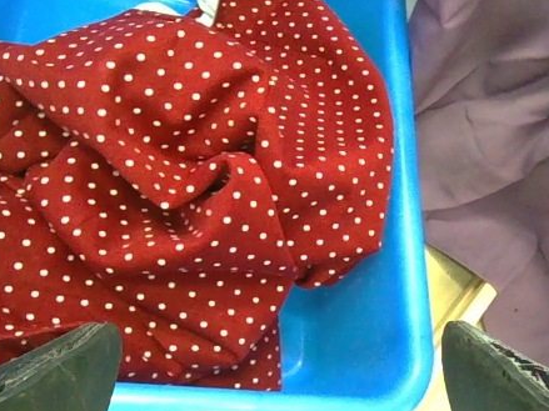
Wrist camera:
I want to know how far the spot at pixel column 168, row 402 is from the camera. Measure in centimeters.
approx. 24.1 cm

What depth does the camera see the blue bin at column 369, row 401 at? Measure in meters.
approx. 0.270 m

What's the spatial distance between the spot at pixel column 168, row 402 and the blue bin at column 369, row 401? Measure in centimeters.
approx. 10.2 cm

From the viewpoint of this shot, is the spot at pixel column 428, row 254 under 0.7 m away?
yes

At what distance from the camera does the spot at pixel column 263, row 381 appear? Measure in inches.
approx. 13.5 in

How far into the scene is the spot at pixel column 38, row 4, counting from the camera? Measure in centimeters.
approx. 44.8 cm

